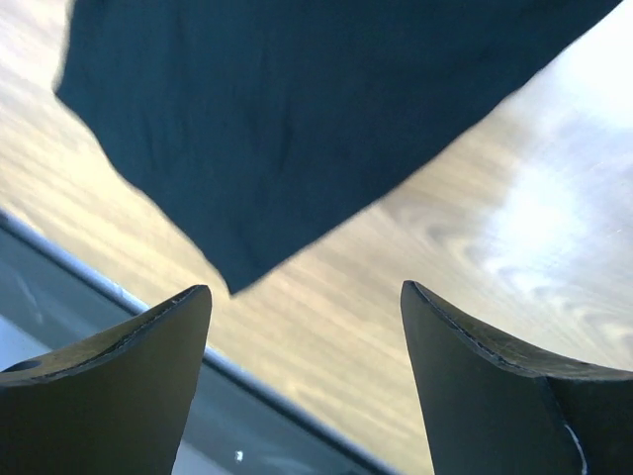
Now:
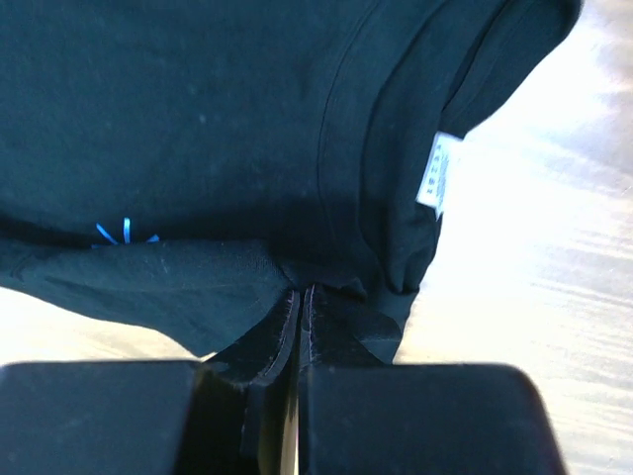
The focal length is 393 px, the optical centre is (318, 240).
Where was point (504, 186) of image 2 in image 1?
out of view
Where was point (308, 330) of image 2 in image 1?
on the gripper
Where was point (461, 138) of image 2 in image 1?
out of view
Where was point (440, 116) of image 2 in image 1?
out of view
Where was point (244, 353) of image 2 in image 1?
on the gripper
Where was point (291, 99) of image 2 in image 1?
out of view
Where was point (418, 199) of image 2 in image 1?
out of view
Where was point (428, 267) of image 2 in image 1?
out of view
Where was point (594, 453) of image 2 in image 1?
out of view
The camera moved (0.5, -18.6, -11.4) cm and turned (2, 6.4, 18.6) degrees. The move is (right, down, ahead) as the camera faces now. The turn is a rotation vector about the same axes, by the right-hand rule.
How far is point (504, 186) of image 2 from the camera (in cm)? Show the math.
Match in image 1: out of view, so can't triangulate
Depth: about 20.0 cm
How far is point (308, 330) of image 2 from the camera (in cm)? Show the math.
Match in image 1: it moves with the camera, so can't triangulate
Depth: about 9.7 cm
